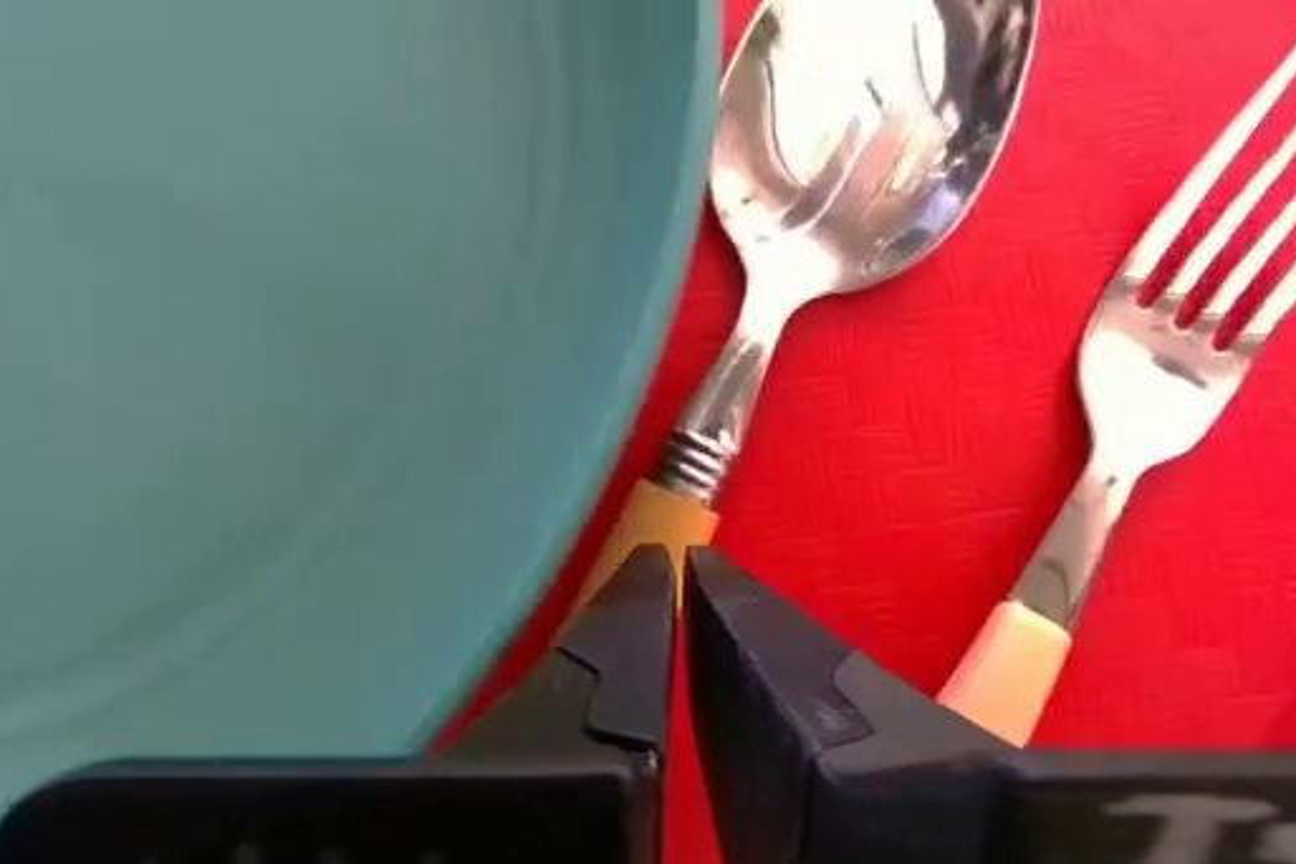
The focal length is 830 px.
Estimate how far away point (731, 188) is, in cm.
12.5
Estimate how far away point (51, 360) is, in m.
0.132
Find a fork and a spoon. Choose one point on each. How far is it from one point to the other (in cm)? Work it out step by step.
Fork: at (1165, 365), depth ≈ 12.6 cm
Spoon: at (875, 84), depth ≈ 12.3 cm
Difference across the image ≈ 6.2 cm
Depth difference = 12.6 - 12.3 = 0.3 cm
Total distance = √(difference across the image² + depth difference²) = √(6.2² + 0.3²) = 6.2 cm
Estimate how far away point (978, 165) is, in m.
0.122
